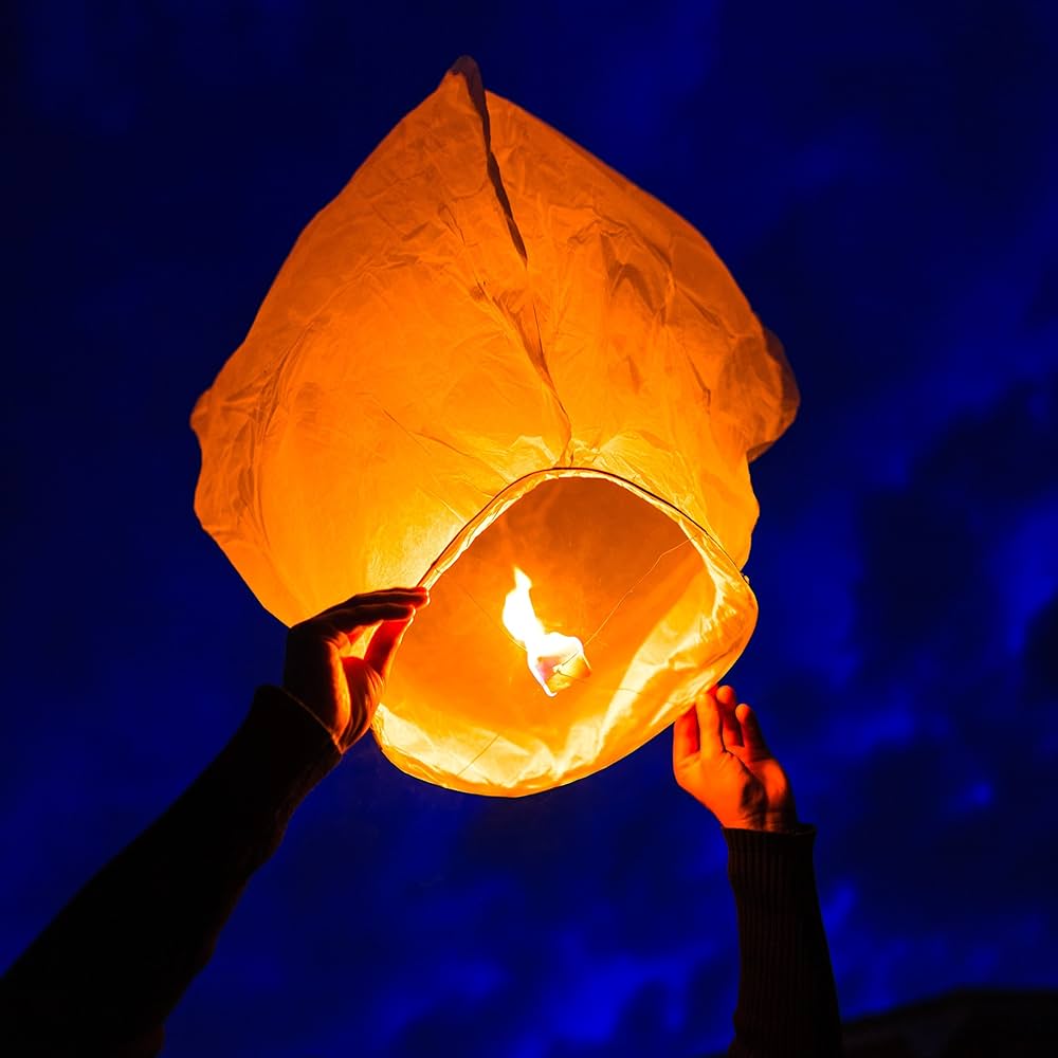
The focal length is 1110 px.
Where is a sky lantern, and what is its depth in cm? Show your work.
Pixel: (504, 445)
Edges: (430, 96), (572, 779)
Span in pixels = sqrt((572 - 430)**2 + (779 - 96)**2) = 698 px
Physical span ~ 61.3 cm
Distance from the camera = focal length * physical span / span in pixels = 1110 * 61.3 / 698 = 97.5 cm
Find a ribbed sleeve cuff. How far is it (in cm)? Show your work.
Pixel: (771, 865)
Edges: (728, 858), (815, 875)
Span in pixels = sqrt((815 - 728)**2 + (875 - 858)**2) = 89 px
Physical span ~ 9.4 cm
Distance from the camera = focal length * physical span / span in pixels = 1110 * 9.4 / 89 = 117.2 cm
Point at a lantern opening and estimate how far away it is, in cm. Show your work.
Pixel: (590, 613)
Edges: (390, 755), (705, 536)
Span in pixels = sqrt((705 - 390)**2 + (755 - 536)**2) = 384 px
Physical span ~ 38.7 cm
Distance from the camera = focal length * physical span / span in pixels = 1110 * 38.7 / 384 = 111.9 cm
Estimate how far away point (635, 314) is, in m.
0.951
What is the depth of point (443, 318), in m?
0.943
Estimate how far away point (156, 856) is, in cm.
79.0
